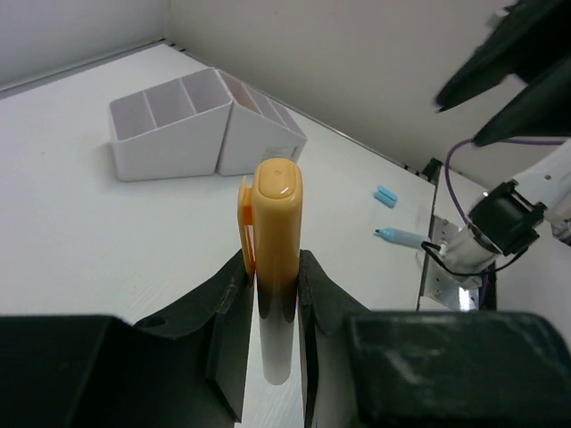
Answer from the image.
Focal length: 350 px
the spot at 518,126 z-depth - 13.0 centimetres
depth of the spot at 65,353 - 3.3 centimetres
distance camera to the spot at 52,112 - 53.2 centimetres
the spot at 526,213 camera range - 43.8 centimetres
